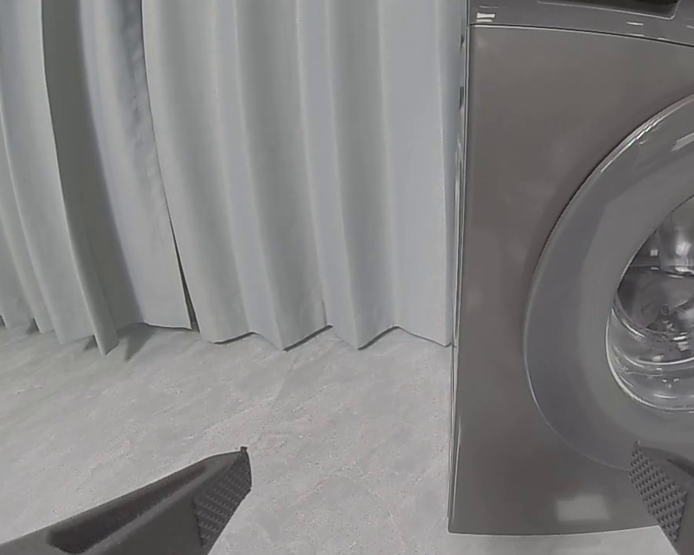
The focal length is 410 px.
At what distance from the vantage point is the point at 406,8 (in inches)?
28.30

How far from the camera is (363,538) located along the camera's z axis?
0.625 meters

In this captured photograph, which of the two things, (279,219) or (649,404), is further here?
(279,219)

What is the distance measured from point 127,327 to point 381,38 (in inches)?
45.54

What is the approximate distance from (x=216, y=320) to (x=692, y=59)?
3.774 feet

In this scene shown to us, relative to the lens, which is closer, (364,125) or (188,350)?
(364,125)

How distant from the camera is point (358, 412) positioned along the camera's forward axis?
89.5 centimetres

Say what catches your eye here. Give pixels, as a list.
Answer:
- washing machine (683,216)

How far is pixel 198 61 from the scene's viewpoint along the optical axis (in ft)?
2.801

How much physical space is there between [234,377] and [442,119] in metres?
0.804

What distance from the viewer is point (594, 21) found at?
0.239 meters

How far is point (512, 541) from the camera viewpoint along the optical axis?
569mm

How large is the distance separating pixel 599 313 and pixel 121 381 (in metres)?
1.148

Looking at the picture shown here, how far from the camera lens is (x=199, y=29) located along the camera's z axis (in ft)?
2.681

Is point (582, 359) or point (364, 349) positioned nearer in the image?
point (582, 359)

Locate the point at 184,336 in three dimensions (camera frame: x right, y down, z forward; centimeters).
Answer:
(-50.0, 18.1, 122.5)

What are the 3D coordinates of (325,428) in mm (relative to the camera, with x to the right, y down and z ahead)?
(-54, 327, 862)

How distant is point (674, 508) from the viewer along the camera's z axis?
0.210 feet
